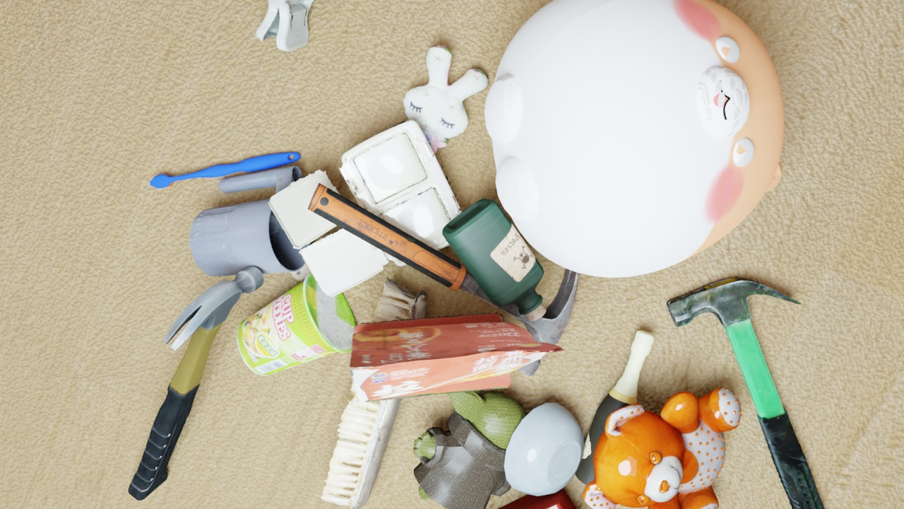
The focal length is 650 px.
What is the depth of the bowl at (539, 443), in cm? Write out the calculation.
Edges: (545, 402), (545, 495)
True size ≈ 10.2 cm
Size in the image = 495 - 402 = 93 px
Distance from the camera = focal length × true size / size in the image = 650 × 10.2 / 93 = 71.3 cm
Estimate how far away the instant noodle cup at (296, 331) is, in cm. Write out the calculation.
Edges: (237, 343), (352, 311)
True size ≈ 13.7 cm
Size in the image = √((352 - 237)² + (343 - 311)²) = 119 px
Distance from the camera = focal length × true size / size in the image = 650 × 13.7 / 119 = 74.8 cm
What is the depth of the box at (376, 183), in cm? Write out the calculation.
Edges: (300, 253), (445, 174)
True size ≈ 18.0 cm
Size in the image = √((445 - 300)² + (253 - 174)²) = 165 px
Distance from the camera = focal length × true size / size in the image = 650 × 18.0 / 165 = 70.9 cm
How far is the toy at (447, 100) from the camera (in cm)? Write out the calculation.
Edges: (476, 68), (433, 151)
True size ≈ 10.4 cm
Size in the image = √((476 - 433)² + (151 - 68)²) = 93 px
Distance from the camera = focal length × true size / size in the image = 650 × 10.4 / 93 = 72.7 cm
